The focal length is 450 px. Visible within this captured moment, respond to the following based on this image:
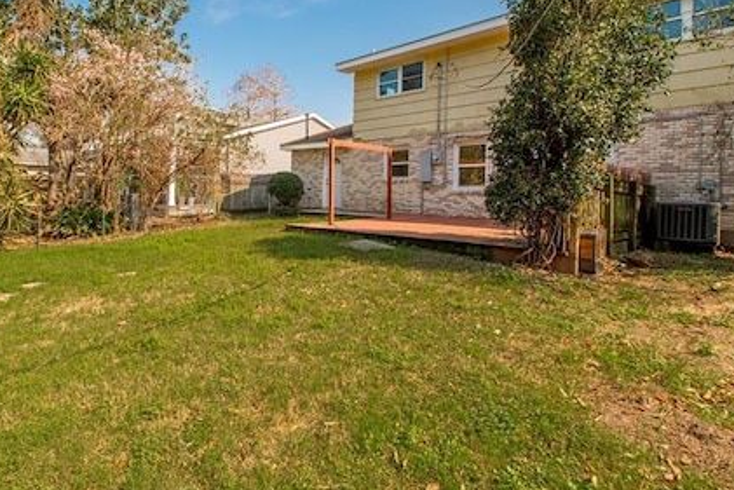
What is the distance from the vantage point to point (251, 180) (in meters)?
17.7

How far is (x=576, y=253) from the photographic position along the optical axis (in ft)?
21.3

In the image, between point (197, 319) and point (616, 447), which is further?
point (197, 319)

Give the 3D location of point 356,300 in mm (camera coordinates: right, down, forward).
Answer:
(-159, 599, 5234)

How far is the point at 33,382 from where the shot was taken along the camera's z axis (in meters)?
3.33

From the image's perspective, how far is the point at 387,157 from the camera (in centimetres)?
1228

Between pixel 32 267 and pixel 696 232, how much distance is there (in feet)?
37.2

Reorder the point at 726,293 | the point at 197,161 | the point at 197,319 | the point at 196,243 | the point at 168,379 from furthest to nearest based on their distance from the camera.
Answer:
1. the point at 197,161
2. the point at 196,243
3. the point at 726,293
4. the point at 197,319
5. the point at 168,379

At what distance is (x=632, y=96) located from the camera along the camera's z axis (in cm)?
632

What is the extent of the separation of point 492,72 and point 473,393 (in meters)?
9.98

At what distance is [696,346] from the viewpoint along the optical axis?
428cm

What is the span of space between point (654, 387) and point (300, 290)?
3.45 meters

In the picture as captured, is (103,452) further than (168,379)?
No

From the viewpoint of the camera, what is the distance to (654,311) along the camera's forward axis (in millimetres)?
5130

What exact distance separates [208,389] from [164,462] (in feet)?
2.54

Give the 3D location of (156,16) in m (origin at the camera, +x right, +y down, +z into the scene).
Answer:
(-8.54, -9.22, 16.55)

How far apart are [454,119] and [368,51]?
11.2 feet

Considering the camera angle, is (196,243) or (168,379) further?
(196,243)

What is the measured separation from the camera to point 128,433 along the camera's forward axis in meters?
2.79

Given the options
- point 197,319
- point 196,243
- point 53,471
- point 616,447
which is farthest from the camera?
point 196,243

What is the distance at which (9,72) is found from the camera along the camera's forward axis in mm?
8798

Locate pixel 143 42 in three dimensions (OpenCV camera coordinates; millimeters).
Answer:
(-6261, -5659, 11502)

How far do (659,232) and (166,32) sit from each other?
17762 mm
